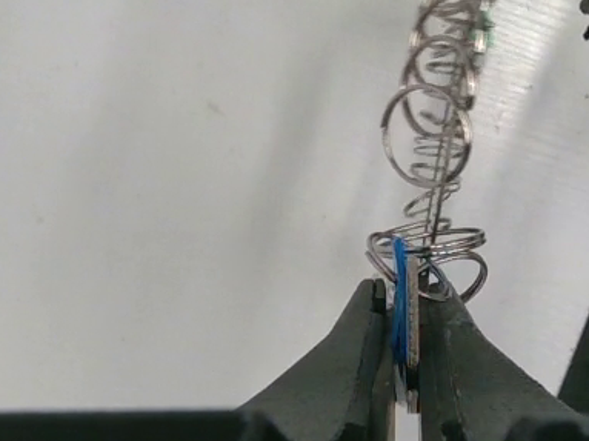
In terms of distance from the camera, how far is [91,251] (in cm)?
40.5

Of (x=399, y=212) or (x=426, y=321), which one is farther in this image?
(x=399, y=212)

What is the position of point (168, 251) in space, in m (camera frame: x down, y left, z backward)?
(0.017, 0.068, -0.393)

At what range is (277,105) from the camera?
36.8 centimetres

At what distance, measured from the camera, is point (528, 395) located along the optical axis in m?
0.078

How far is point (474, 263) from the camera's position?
0.348 meters

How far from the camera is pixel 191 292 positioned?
391 mm

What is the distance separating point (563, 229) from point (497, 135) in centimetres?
6.1

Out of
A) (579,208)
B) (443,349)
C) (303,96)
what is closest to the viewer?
(443,349)

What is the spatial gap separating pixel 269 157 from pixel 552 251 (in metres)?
0.160

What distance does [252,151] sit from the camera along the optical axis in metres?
0.374

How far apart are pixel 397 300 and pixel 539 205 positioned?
0.242 m

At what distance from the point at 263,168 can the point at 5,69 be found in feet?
0.520

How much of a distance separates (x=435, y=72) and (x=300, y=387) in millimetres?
286

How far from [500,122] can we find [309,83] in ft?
0.341

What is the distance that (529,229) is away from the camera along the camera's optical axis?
1.108 ft

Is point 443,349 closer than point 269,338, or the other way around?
point 443,349

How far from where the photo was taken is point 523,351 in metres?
0.344

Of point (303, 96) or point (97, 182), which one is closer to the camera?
point (303, 96)

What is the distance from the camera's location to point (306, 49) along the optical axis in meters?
0.361

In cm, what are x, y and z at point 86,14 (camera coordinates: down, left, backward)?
(-11.4, 11.2, -39.3)

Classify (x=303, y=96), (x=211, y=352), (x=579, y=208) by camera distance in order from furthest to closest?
(x=211, y=352) > (x=303, y=96) > (x=579, y=208)

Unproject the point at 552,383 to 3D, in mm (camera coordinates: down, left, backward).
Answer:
(88, -138, -341)
